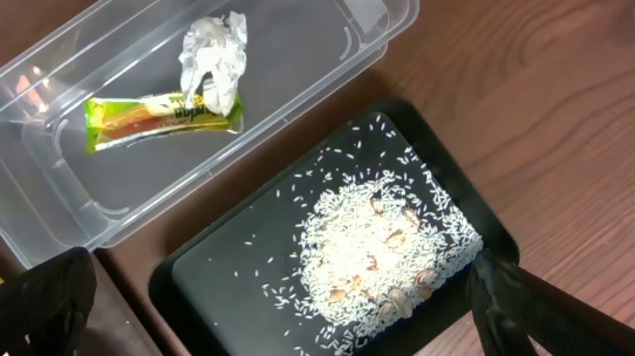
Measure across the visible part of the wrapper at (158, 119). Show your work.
Actual span: about 13.1 cm
Endpoints: (87, 126), (241, 113)
Apparent span = sqrt((241 - 87)^2 + (126 - 113)^2) = 155 px
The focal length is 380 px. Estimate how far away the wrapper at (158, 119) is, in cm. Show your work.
Distance from the camera = focal length * actual span / apparent span = 380 * 13.1 / 155 = 32.1 cm
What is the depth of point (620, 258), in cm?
35.8
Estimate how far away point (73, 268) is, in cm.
8.7
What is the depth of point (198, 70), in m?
0.32
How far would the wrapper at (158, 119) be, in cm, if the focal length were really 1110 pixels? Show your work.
Distance from the camera = focal length * actual span / apparent span = 1110 * 13.1 / 155 = 93.8 cm
